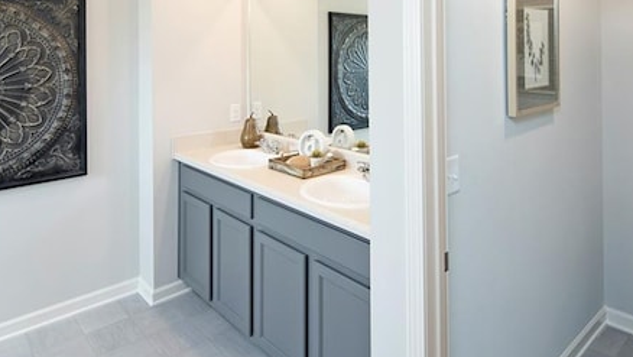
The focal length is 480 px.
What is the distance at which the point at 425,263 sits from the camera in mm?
1274

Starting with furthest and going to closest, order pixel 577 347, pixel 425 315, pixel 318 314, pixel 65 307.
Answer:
pixel 65 307 > pixel 577 347 > pixel 318 314 > pixel 425 315

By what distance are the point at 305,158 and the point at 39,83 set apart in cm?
144

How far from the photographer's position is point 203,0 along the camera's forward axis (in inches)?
114

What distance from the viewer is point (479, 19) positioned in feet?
5.02

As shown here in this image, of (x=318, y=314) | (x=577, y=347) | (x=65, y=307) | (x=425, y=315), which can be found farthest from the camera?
(x=65, y=307)

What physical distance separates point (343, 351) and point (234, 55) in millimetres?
2028

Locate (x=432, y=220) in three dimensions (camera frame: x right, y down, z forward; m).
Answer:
(0.31, 0.11, 1.28)

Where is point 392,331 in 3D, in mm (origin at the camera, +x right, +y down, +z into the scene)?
(215, 434, 1381)

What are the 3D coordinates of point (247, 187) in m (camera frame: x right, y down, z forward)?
(-0.32, 0.04, 2.25)

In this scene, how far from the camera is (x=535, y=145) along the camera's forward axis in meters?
1.88

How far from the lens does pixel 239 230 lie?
7.77 feet

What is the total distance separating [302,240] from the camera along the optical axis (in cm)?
197

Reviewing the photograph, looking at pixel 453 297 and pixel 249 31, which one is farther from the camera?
pixel 249 31

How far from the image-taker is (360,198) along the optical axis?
2.18 meters

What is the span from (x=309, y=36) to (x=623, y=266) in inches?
81.3

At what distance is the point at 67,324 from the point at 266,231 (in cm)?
141

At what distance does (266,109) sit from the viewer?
311 centimetres

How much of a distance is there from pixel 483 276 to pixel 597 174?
1.21 meters

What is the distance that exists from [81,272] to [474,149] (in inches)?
93.1

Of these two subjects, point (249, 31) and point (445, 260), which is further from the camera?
point (249, 31)

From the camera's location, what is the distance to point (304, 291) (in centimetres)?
199

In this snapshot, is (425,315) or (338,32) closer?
(425,315)
